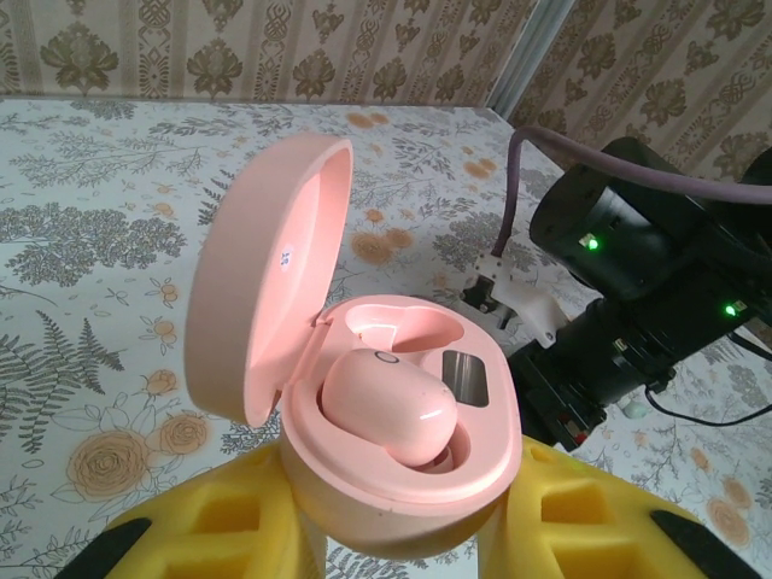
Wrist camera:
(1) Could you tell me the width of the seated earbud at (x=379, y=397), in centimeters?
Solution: 1.3 centimeters
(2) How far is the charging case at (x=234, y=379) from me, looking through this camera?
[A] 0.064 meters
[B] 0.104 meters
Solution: A
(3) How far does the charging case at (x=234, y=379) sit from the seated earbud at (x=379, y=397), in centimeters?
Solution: 2.0 centimeters
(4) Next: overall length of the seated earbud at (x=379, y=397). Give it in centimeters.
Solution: 2.0 centimeters
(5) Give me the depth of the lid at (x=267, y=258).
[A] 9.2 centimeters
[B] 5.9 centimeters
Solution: B
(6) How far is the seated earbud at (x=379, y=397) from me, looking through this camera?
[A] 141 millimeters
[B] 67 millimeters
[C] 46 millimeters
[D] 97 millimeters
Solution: B
